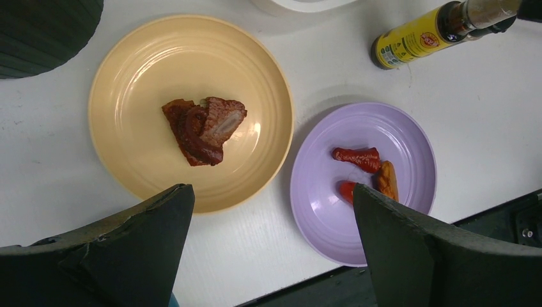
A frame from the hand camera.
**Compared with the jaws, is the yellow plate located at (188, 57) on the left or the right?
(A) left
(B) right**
A

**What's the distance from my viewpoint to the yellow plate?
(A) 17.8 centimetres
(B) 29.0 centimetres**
B

